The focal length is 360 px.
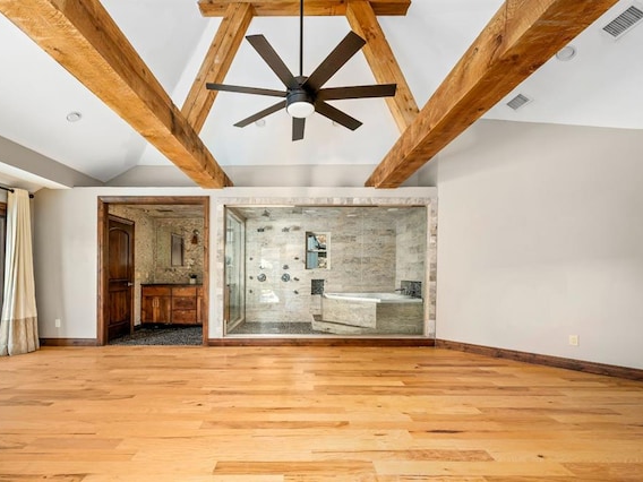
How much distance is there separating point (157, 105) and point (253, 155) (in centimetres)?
320

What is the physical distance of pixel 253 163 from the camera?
18.9 feet

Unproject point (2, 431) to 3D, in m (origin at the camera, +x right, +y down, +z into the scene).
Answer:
(-2.26, 1.35, 2.49)

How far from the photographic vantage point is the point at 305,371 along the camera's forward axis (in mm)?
3953

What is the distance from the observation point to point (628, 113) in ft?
12.5

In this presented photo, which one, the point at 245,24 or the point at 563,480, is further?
the point at 245,24

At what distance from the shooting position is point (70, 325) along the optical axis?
197 inches

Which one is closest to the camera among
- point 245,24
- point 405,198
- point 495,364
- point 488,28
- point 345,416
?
point 488,28

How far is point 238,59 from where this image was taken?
4.19m

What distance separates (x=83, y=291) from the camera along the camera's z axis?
503 cm

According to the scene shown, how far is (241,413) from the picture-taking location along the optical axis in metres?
2.85

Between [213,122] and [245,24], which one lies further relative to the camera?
[213,122]

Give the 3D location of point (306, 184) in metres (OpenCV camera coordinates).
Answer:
(-0.25, -0.89, 5.76)

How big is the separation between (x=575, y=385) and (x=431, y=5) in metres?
3.92

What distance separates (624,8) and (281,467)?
160 inches

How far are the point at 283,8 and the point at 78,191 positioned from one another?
3792mm

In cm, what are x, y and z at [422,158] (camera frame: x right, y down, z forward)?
(100, -81, 362)

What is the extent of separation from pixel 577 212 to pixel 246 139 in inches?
172

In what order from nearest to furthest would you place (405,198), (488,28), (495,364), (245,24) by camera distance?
(488,28) → (245,24) → (495,364) → (405,198)

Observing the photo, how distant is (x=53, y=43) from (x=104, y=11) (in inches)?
12.1

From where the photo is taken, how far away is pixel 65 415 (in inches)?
109

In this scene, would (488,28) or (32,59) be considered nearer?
(488,28)

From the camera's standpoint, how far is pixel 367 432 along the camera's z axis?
2.57 meters
